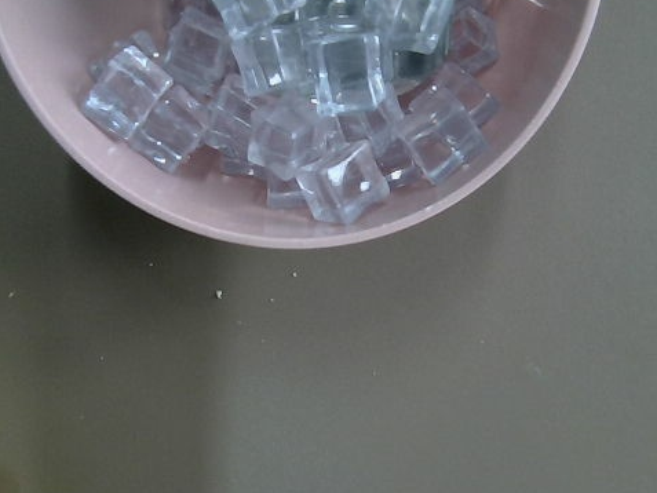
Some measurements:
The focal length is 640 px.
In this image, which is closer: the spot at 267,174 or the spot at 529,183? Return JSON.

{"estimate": "spot at 267,174"}

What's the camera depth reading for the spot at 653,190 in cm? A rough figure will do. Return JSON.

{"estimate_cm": 31}

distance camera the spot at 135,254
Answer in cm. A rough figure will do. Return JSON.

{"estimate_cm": 31}

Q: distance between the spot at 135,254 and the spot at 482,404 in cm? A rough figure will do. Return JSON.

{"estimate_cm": 18}

